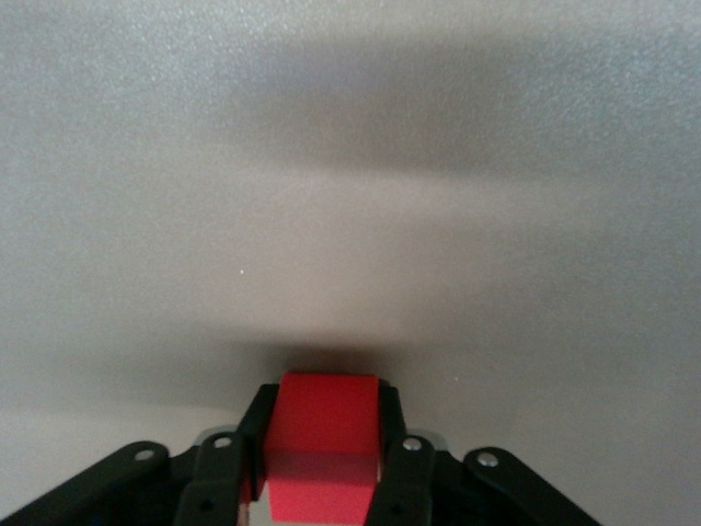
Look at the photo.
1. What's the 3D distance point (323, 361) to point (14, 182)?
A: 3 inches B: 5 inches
B
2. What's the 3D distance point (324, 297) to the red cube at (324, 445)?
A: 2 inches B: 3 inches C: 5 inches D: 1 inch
A
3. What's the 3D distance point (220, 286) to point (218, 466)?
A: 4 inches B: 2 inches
B
